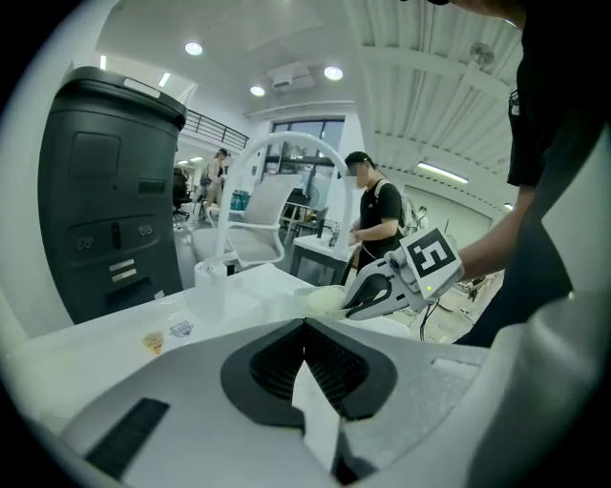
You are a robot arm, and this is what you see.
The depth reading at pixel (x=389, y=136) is 2.398 meters.
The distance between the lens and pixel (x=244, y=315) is 0.286 meters.
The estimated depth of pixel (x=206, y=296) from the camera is 0.212 meters.
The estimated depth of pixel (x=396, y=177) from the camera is 3.896 meters.
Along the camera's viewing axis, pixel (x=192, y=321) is 0.214 meters out.
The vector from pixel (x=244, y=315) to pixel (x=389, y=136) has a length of 3.803 meters.
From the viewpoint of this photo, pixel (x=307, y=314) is 0.215 meters away.
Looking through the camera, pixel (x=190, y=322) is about 0.210 meters away.
